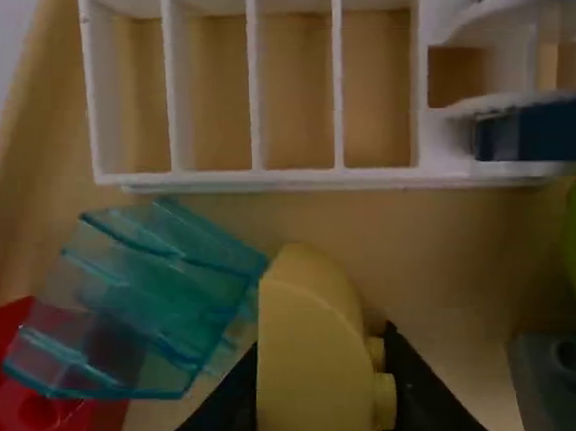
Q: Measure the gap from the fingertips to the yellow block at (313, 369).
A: The yellow block at (313, 369) is 2.7 cm away.
